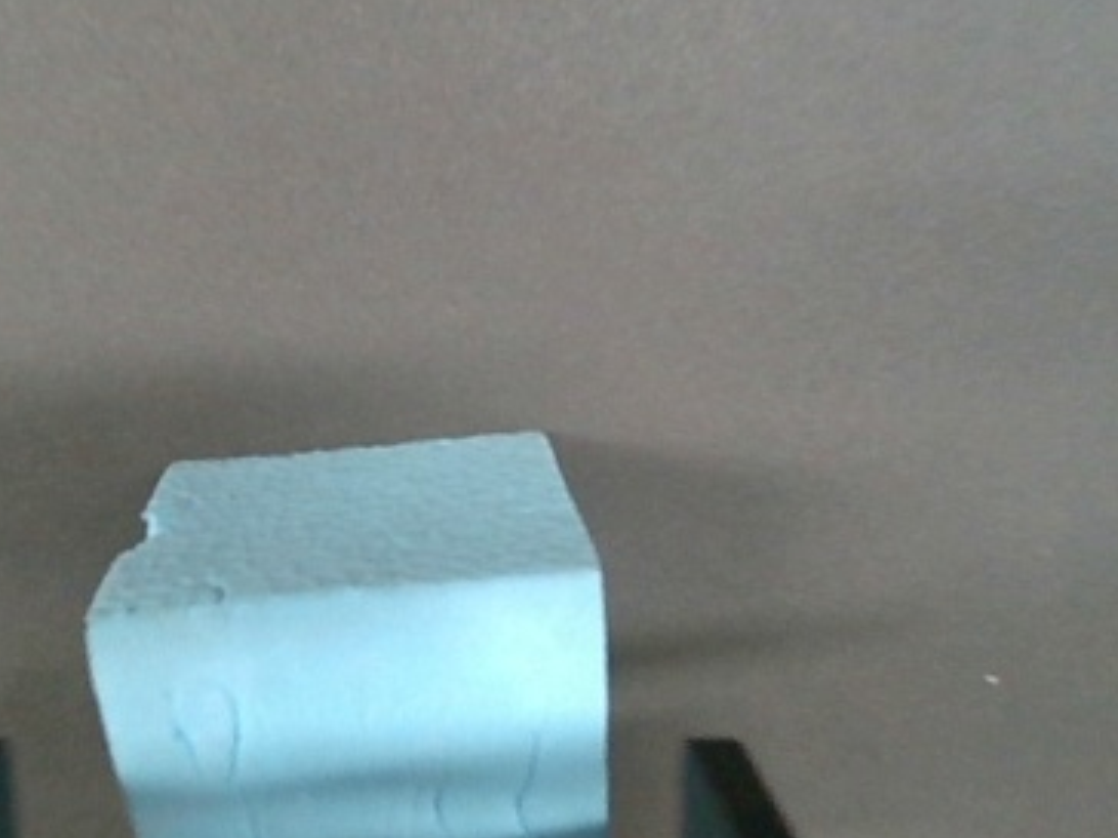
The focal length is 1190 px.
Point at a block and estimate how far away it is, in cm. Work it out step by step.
Pixel: (348, 640)
Edge pixels: (121, 778), (604, 738)
Span in the image = sqrt((604 - 121)^2 + (778 - 738)^2) = 485 px
True span: about 5.3 cm
Distance = focal length * true span / span in the image = 1190 * 5.3 / 485 = 13.0 cm
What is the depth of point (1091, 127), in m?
0.166
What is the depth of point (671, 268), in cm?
16.9
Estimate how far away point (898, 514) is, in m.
0.178
